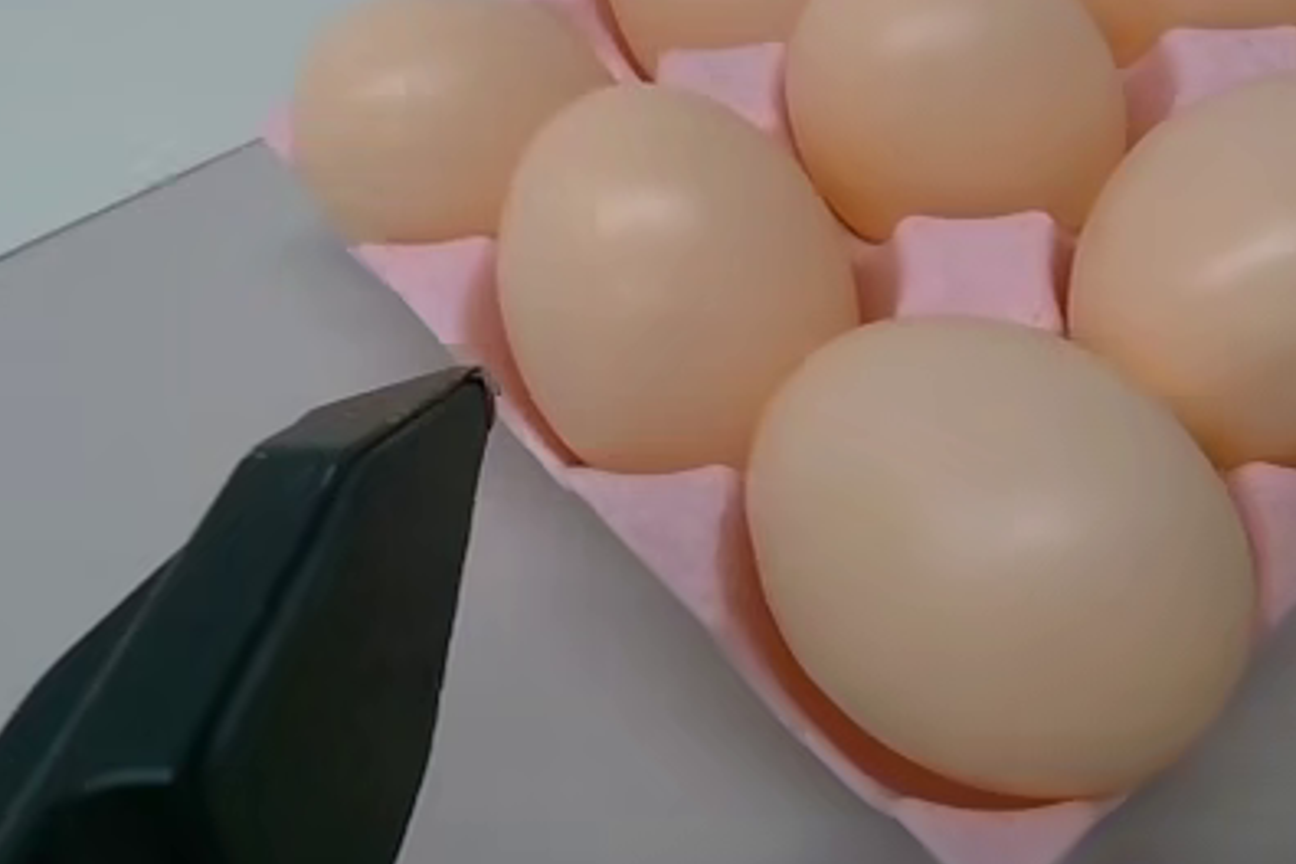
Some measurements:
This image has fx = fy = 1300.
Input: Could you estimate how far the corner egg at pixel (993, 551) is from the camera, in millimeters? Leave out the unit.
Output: 101
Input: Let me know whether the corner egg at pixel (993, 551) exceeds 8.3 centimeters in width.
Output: No
